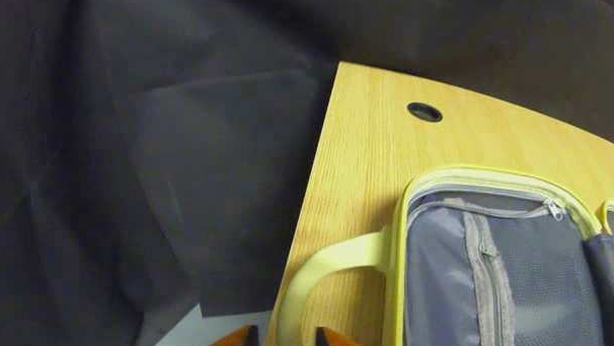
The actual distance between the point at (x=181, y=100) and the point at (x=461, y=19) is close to 497 millimetres.
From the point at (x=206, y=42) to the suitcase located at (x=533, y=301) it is 583 millimetres.
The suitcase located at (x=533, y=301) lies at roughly 219 millimetres from the camera.
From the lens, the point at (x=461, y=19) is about 436 millimetres away.
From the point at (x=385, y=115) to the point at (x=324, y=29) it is 195 millimetres.
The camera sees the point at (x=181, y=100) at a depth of 517 millimetres.
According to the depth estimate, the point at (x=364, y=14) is 457 millimetres from the camera.
